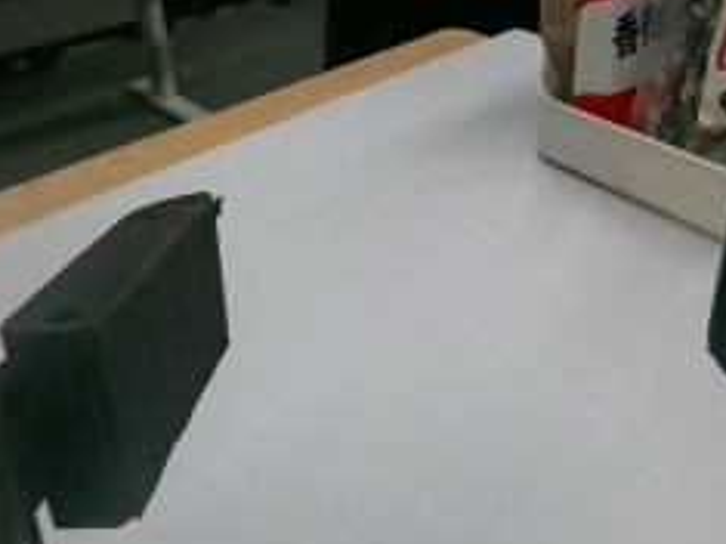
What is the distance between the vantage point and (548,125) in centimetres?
43.9

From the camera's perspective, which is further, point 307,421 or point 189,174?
point 189,174

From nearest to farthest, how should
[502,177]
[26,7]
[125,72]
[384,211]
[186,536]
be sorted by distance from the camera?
[186,536], [384,211], [502,177], [26,7], [125,72]

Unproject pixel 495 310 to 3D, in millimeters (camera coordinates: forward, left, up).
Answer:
(341, -69, -20)

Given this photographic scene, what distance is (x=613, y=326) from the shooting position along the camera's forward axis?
33.4 cm

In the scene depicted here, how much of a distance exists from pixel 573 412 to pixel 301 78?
201.3 centimetres

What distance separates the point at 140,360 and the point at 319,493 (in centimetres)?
19.4

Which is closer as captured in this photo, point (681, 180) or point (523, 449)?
point (523, 449)

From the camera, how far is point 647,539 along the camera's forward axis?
0.244 meters

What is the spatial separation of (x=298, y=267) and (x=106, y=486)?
290 millimetres

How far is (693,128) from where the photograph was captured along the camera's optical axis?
1.262 ft

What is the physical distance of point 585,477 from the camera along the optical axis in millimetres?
265

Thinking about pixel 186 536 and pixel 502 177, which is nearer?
pixel 186 536

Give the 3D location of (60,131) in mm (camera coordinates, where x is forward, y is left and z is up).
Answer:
(1867, 802, 376)

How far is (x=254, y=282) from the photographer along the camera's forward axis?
0.356 metres

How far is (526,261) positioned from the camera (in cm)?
37.3

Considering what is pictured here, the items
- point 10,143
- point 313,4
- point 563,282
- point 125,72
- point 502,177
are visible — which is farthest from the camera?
point 313,4

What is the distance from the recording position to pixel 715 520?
0.249 m

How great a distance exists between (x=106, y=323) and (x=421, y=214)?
1.127 ft

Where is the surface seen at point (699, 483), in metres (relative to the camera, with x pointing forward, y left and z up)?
(0.262, -0.138, -0.087)

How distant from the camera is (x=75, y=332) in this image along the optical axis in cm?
7.2

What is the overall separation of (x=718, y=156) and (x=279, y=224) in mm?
269

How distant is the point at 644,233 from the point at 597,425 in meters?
0.159
